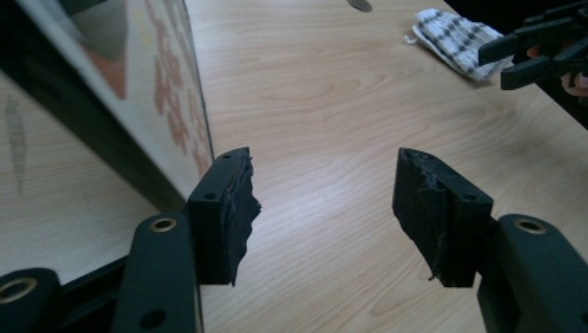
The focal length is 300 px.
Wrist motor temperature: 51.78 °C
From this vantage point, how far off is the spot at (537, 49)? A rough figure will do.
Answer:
about 13 inches
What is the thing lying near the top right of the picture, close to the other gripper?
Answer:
It's a black and white checked cloth.
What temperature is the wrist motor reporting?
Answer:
51.78 °C
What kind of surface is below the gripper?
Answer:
A light wood-grain tabletop.
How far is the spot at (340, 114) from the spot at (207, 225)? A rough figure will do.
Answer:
about 11 inches
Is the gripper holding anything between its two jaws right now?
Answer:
No, it's empty.
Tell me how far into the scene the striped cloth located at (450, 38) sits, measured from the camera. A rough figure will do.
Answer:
about 19 inches
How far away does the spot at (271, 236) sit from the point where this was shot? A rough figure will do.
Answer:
about 9 inches
